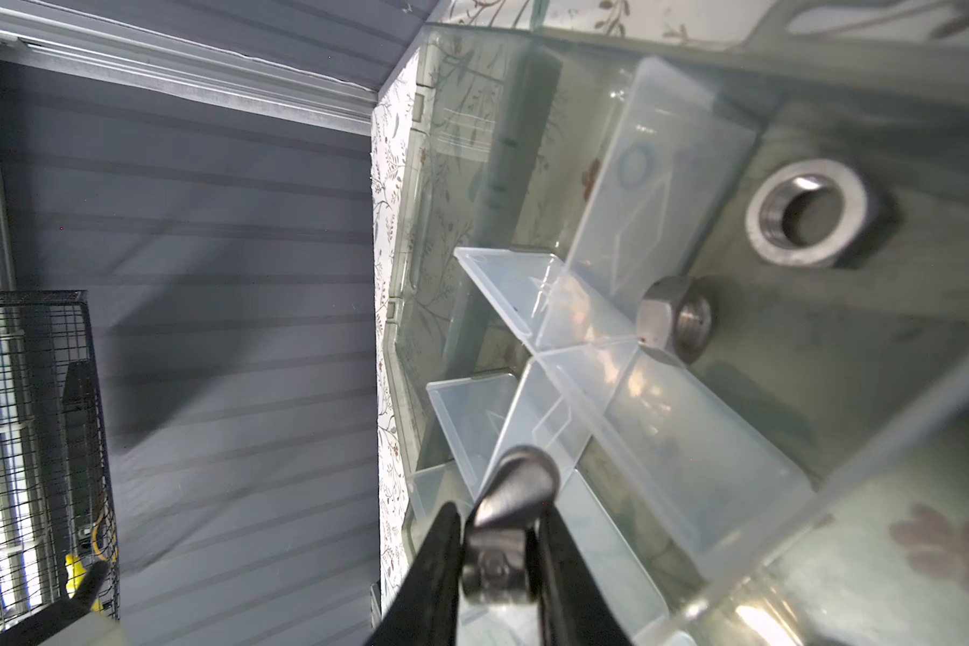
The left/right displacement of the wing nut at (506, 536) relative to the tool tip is 0.3 centimetres to the right.
